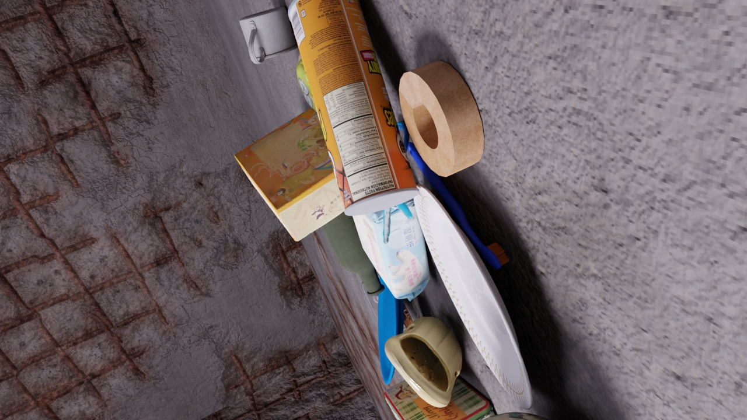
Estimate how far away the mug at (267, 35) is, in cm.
88.6
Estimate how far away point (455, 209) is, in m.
0.519
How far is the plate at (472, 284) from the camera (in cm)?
54.2
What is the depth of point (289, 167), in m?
0.741
